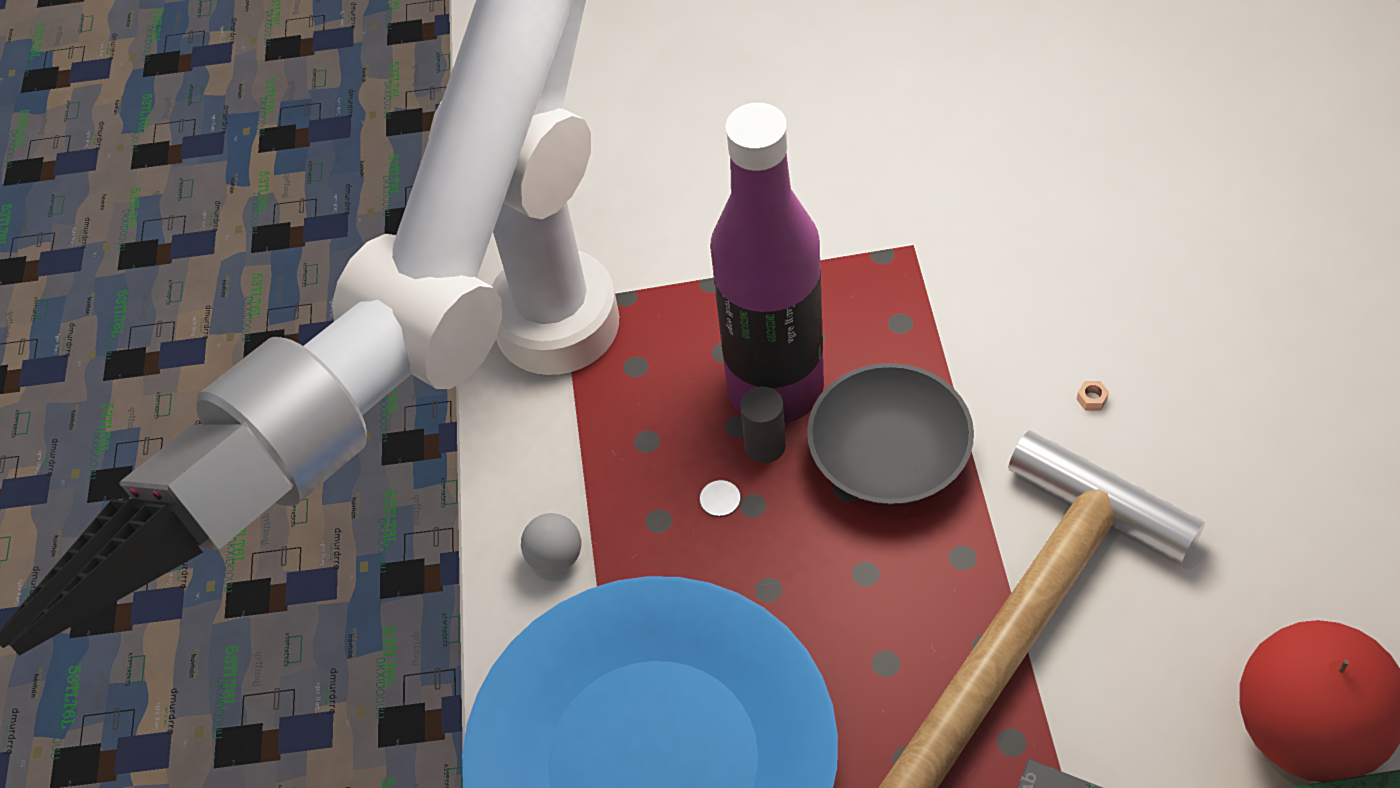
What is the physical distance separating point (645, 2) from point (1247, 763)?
2.233 ft

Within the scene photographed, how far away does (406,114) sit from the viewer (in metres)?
2.37

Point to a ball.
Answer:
(551, 543)

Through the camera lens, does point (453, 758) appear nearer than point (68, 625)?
No

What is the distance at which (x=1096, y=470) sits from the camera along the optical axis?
0.92m

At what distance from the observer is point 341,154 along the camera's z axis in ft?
7.68

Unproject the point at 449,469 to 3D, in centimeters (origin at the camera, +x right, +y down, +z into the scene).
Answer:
(-31.3, 9.4, 202.7)

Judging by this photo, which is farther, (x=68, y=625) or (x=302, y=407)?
(x=302, y=407)

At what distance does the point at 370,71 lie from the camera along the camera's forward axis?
2429mm

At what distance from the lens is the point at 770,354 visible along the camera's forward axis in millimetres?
921

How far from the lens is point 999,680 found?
0.86 m

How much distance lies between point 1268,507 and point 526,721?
43.7 centimetres

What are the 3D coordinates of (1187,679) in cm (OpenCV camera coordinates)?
(26.3, 15.4, 87.4)

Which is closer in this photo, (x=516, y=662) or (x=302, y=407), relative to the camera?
(x=302, y=407)

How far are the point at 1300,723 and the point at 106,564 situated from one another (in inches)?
22.49

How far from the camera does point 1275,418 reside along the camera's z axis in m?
0.96

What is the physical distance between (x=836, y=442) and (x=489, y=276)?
10.43 inches

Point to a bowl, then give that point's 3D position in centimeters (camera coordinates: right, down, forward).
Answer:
(890, 433), at (11.4, 2.4, 96.8)

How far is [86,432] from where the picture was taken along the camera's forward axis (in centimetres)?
210.3
